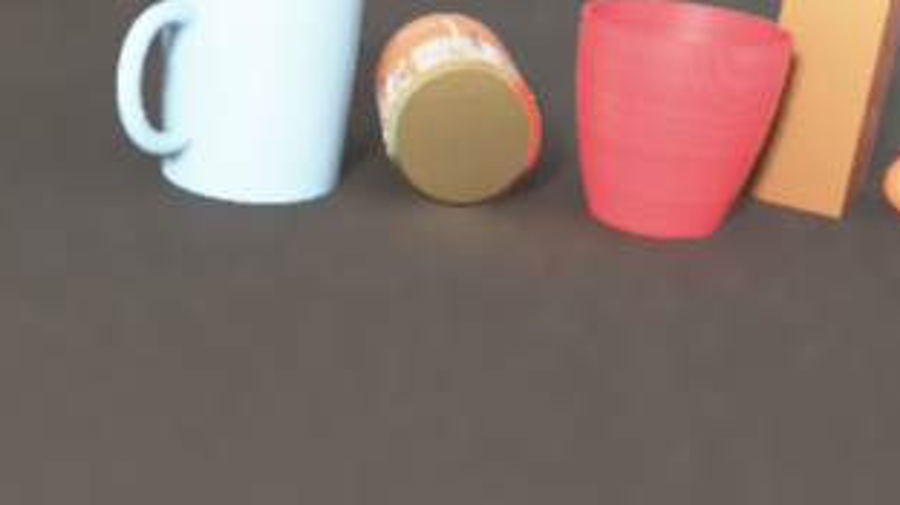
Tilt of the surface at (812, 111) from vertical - 0°
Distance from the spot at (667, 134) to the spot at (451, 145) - 4.0 inches
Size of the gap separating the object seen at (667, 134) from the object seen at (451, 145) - 0.8 inches
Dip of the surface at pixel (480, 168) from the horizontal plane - 90°
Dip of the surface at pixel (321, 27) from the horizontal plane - 89°
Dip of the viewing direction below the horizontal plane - 20°
